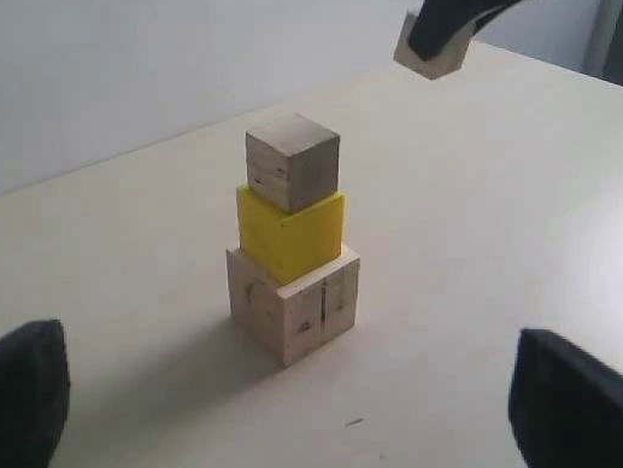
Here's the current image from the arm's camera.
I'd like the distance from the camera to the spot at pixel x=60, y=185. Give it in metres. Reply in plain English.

The picture puts the spot at pixel x=60, y=185 at a depth of 0.70 metres.

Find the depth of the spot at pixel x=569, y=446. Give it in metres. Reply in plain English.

The spot at pixel x=569, y=446 lies at roughly 0.10 metres from the camera.

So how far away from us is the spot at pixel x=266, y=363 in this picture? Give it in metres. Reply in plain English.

The distance from the camera to the spot at pixel x=266, y=363 is 0.49 metres.

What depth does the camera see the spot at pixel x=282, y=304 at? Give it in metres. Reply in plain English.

As far as I can tell, the spot at pixel x=282, y=304 is 0.45 metres from the camera.

